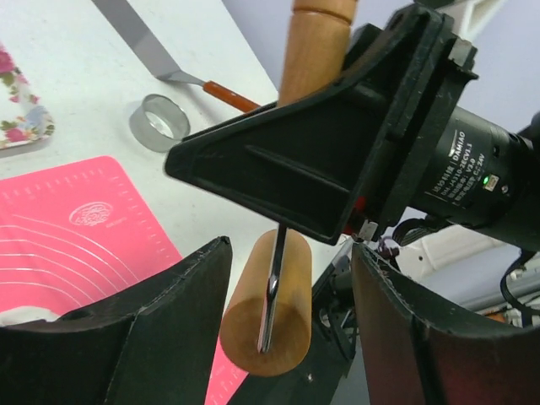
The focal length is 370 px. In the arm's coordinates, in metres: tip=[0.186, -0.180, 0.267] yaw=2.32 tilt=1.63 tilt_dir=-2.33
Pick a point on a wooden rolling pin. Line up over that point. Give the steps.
Wooden rolling pin: pixel (322, 18)
Where the gripper would land: (28, 382)
Gap right in the image ≈ -0.041 m (measured parallel to the ground, though from here the point appears right of the landing spot)
Gap up in the image ≈ 0.069 m
Image right, in the arm's axes = (cos(yaw), sin(yaw)) = (cos(2.32), sin(2.32)) = (-0.681, 0.732)
Image up, in the arm's axes = (-sin(yaw), cos(yaw)) = (-0.732, -0.681)
Move = gap right × image right + gap up × image up = -0.041 × (-0.681, 0.732) + 0.069 × (-0.732, -0.681) = (-0.023, -0.077) m
New position = tip + move = (0.186, -0.180) + (-0.023, -0.077) = (0.163, -0.257) m
Length of the move = √((-0.023)² + (-0.077)²) = 0.080 m
Lined up already (within 0.02 m)? 0.080 ≥ 0.02, so no
